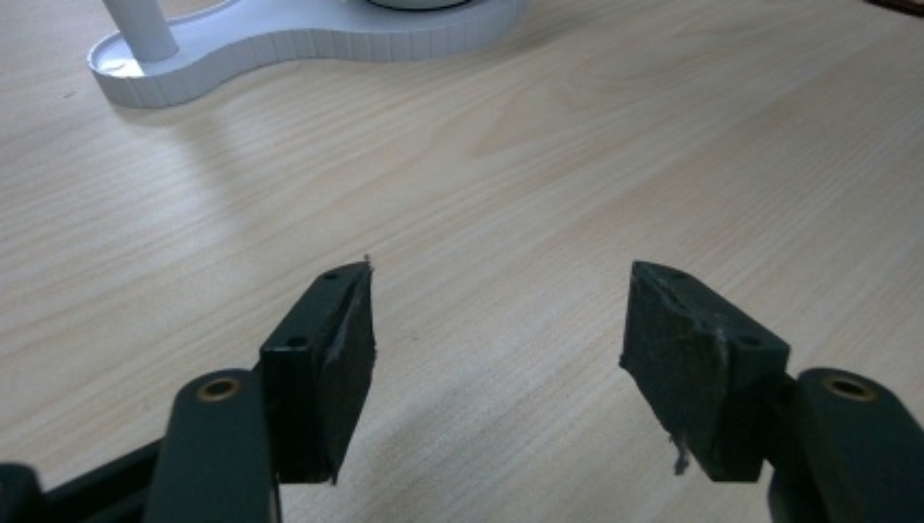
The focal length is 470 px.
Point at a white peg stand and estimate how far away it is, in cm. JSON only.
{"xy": [242, 35], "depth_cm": 23.5}
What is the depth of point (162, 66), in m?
0.22
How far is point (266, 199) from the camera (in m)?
0.18
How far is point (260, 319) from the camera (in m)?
0.15
